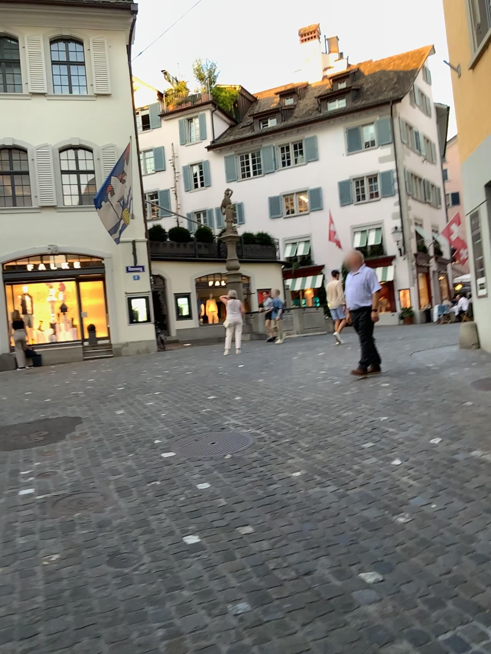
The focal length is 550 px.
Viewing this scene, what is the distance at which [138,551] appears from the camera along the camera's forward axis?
9.25ft

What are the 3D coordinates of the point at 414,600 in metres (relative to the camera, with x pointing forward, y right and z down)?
(2.31, 0.72, 1.19)

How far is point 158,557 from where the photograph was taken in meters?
2.76

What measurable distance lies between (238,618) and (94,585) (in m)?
0.72

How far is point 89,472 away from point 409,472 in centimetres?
232

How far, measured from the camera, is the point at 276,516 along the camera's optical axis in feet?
10.4

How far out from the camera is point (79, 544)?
2.94 metres

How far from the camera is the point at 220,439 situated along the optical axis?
4.79 meters

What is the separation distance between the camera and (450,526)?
115 inches

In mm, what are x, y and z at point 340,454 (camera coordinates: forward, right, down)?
(4141, 727, 1024)

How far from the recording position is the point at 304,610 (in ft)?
7.50

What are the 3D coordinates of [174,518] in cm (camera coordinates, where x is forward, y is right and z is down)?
(319, -41, 116)

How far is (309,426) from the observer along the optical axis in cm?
496

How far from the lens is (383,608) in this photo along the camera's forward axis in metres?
2.27
